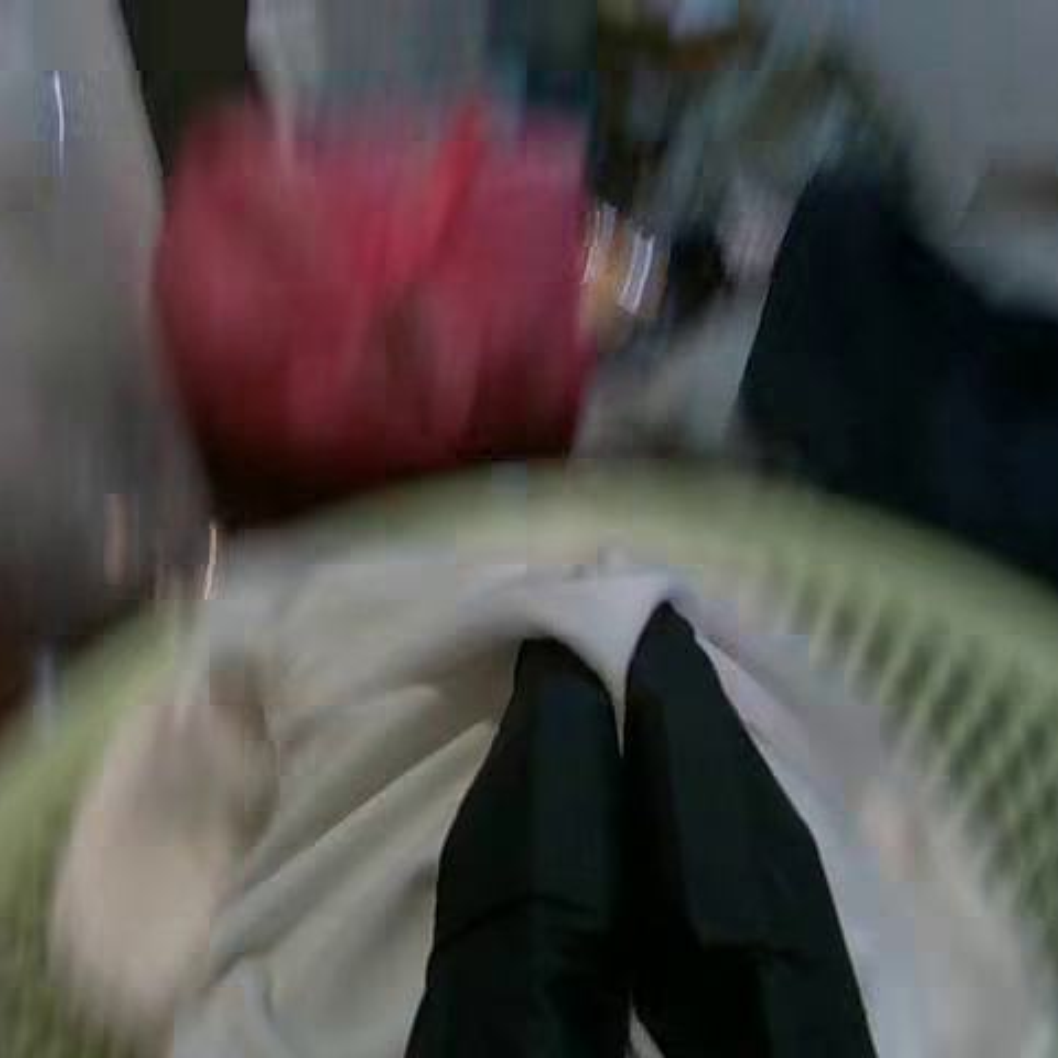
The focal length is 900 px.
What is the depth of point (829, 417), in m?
0.260
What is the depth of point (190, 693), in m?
0.160
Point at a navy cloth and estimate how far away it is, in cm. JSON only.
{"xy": [931, 397], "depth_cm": 23.7}
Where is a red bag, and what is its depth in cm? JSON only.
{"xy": [366, 296], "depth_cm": 29.0}
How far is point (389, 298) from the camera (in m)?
0.293
